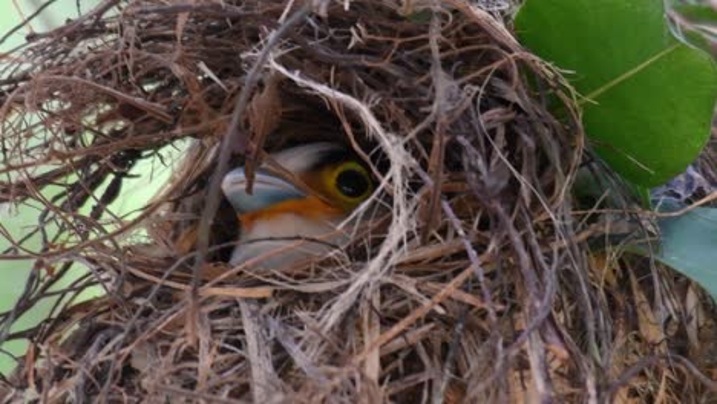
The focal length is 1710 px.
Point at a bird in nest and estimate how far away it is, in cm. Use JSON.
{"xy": [296, 204], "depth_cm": 38.1}
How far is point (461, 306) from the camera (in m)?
0.317
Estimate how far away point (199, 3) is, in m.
0.344
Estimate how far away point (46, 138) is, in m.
0.370
